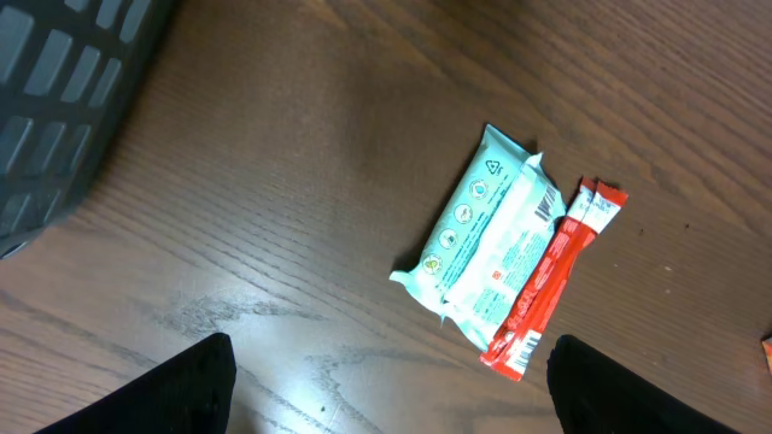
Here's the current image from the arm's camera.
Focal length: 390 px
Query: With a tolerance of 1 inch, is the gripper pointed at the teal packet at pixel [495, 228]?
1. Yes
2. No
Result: 2
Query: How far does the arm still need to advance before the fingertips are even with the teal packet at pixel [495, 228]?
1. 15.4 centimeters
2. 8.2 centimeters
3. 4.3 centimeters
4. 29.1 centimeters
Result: 1
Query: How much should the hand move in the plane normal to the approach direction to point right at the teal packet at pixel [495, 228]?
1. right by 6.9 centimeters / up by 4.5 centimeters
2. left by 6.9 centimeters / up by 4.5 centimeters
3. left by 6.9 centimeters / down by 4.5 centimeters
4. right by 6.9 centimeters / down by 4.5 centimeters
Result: 4
